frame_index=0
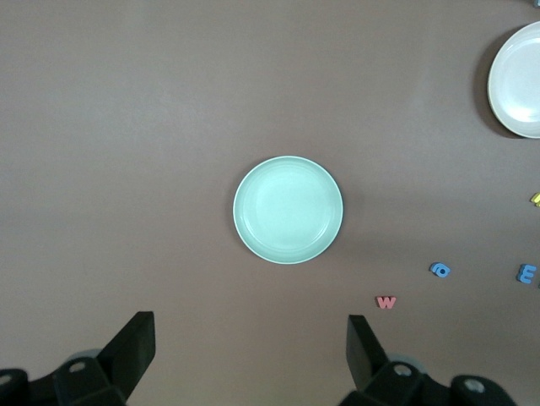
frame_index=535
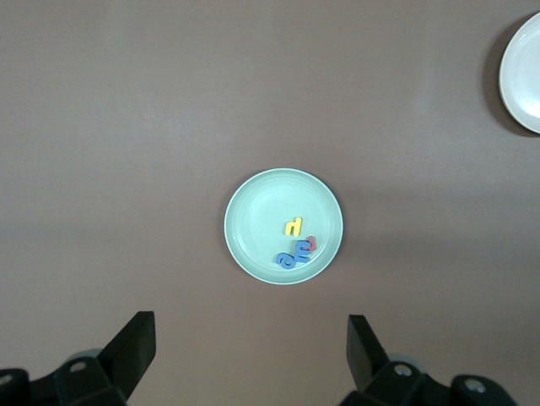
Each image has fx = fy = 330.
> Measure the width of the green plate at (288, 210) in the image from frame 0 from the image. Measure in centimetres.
My estimate is 20.2 centimetres.
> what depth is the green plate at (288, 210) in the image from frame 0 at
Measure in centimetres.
I'd say 61.7 centimetres.
